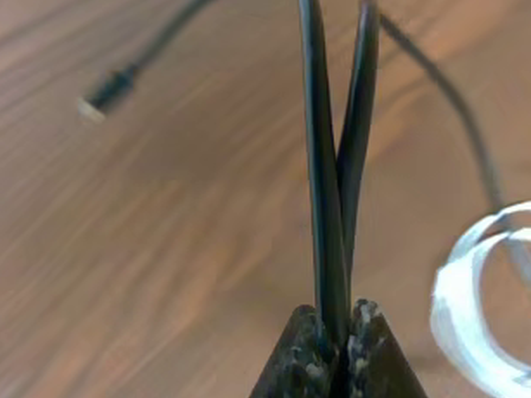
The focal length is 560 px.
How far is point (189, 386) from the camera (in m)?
0.319
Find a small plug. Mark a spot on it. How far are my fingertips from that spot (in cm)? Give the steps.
Where the fingertips would meet: pixel (320, 363), depth ≈ 9.5 cm
Small plug: pixel (97, 104), depth ≈ 39.6 cm
Ahead = object depth − fingertip depth = 39.6 − 9.5 = 30.1 cm
Right of the fingertips ≈ -15.8 cm
Down from the fingertips ≈ -7.2 cm
Straight-line distance = √(ahead² + right² + down²) = √(30.1² + (-15.8)² + (-7.2)²) = 34.7 cm
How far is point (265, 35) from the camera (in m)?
0.416
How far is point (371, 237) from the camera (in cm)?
35.1
